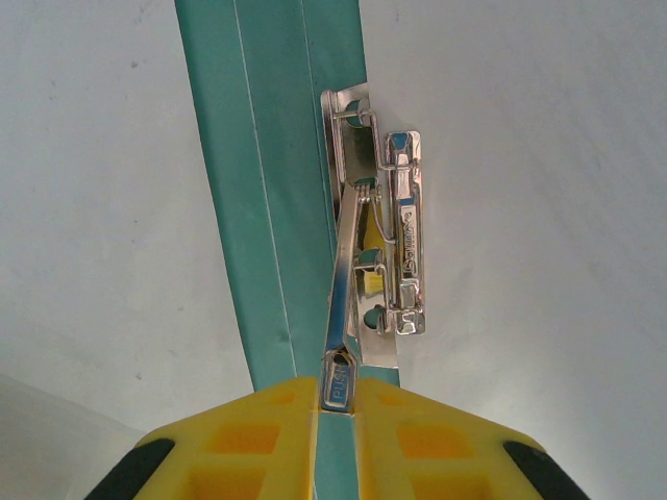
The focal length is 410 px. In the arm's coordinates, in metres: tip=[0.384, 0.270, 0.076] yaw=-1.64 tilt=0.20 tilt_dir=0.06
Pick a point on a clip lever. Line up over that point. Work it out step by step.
Clip lever: pixel (343, 302)
Going straight down, the gripper lands at: (337, 396)
Offset right in the image ≈ 0.001 m
Offset up in the image ≈ 0.017 m
Image right, in the arm's axes = (cos(yaw), sin(yaw)) = (cos(-1.64), sin(-1.64)) = (-0.069, -0.998)
Image up, in the arm's axes = (-sin(yaw), cos(yaw)) = (0.998, -0.069)
Move = offset right × image right + offset up × image up = 0.001 × (-0.069, -0.998) + 0.017 × (0.998, -0.069) = (0.017, -0.002) m
New position = tip + move = (0.384, 0.270) + (0.017, -0.002) = (0.401, 0.268) m
Length of the move = √(0.017² + (-0.002)²) = 0.017 m
Lined up to begin with (within 0.02 m)? 0.017 < 0.02, so yes
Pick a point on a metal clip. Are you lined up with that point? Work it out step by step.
Metal clip: pixel (401, 234)
Going straight down, the gripper lands at: (337, 396)
Offset right in the image ≈ 0.020 m
Offset up in the image ≈ 0.026 m
Image right, in the arm's axes = (cos(yaw), sin(yaw)) = (cos(-1.64), sin(-1.64)) = (-0.069, -0.998)
Image up, in the arm's axes = (-sin(yaw), cos(yaw)) = (0.998, -0.069)
Move = offset right × image right + offset up × image up = 0.020 × (-0.069, -0.998) + 0.026 × (0.998, -0.069) = (0.025, -0.022) m
New position = tip + move = (0.384, 0.270) + (0.025, -0.022) = (0.409, 0.248) m
Length of the move = √(0.025² + (-0.022)²) = 0.033 m
Lined up (within 0.02 m)? 0.033 ≥ 0.02, so no
